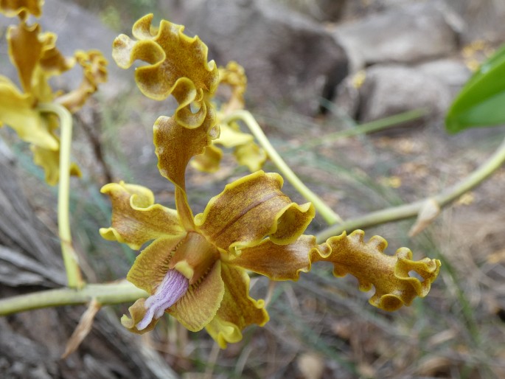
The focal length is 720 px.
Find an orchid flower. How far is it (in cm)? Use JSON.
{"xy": [230, 219], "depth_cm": 12.1}
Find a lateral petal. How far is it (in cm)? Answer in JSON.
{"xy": [181, 144], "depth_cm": 11.5}
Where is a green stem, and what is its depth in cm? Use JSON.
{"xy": [65, 194], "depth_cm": 15.2}
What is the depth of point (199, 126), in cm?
11.1
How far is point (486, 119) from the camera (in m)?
0.212
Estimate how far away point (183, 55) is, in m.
0.108
